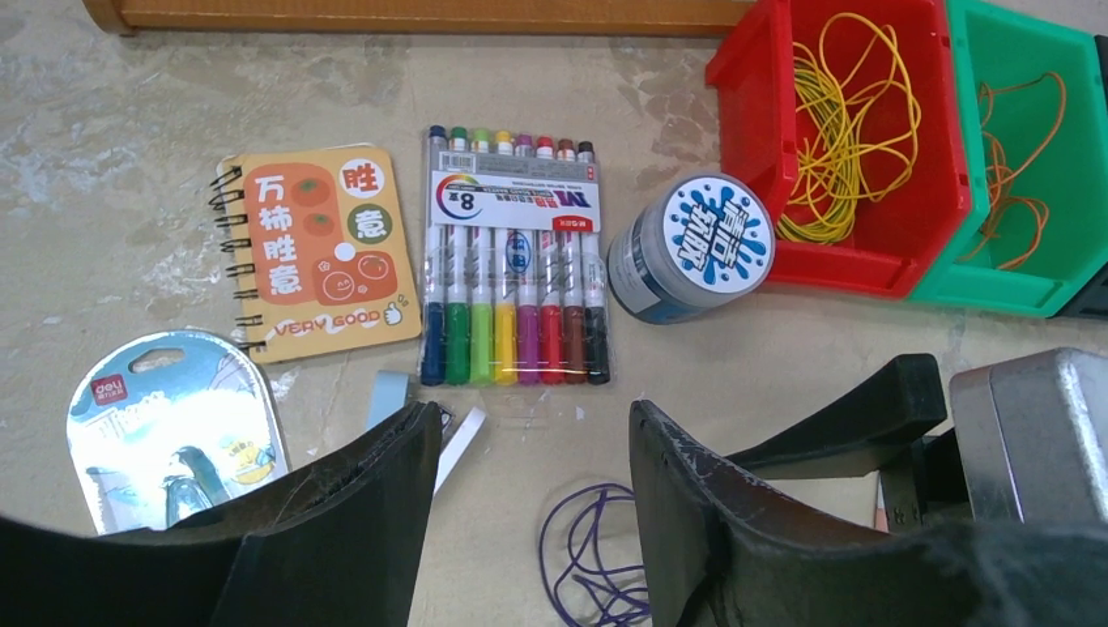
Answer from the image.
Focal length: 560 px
Which of the marker pack located at column 514, row 264 or the pen located at column 597, row 366 sits with a smaller gap to the image's upper border?
=> The marker pack
In pixel coordinates with the origin at the top-left and y increasing downward, which has the larger y value: the pen located at column 597, row 366 or the marker pack located at column 514, row 264?
=> The pen
